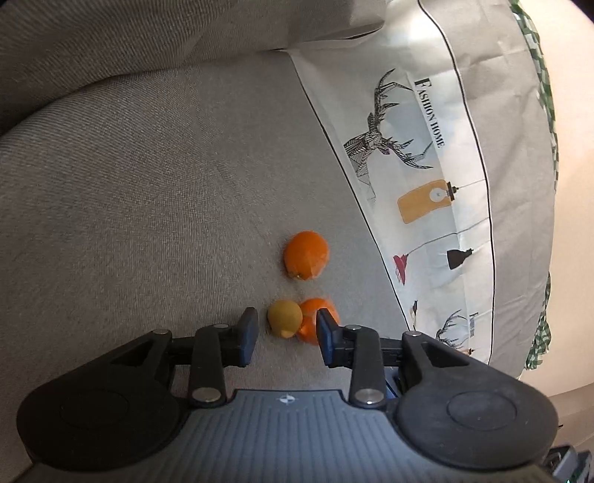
<question>Judging from the image, how far is the yellow fruit located at (284, 318) from pixel (180, 255)? Answer in centimeters.</question>
<answer>Around 8.3 centimetres, point to point.</answer>
<question>How much distance separates the camera from the yellow fruit located at (284, 318)? Answer in centimeters.</question>
<answer>It's 18.7 centimetres away.</answer>
<question>Please determine how far apart pixel (234, 320) and pixel (227, 17) are. Answer in centimeters.</question>
<answer>Around 17.3 centimetres, point to point.</answer>
<question>What's farther from the viewpoint: pixel (294, 426) or pixel (227, 17)?</question>
<answer>I'd go with pixel (227, 17).</answer>
